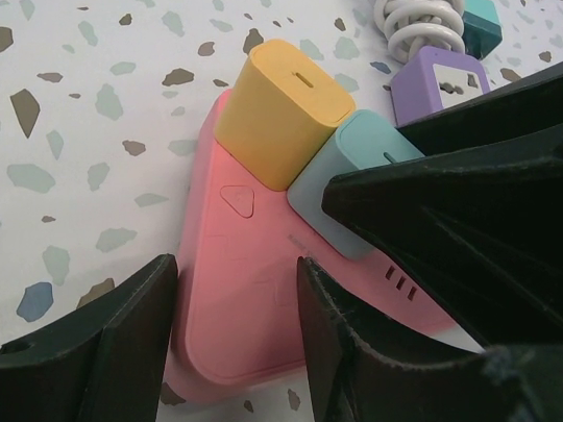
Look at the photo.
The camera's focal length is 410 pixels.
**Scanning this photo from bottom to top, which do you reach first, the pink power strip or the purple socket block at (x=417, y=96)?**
the pink power strip

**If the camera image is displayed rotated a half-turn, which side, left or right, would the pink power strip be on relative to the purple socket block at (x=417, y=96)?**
right

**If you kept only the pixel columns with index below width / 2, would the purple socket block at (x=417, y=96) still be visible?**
no

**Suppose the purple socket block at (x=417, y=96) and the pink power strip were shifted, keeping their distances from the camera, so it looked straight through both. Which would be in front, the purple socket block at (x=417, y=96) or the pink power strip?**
the pink power strip

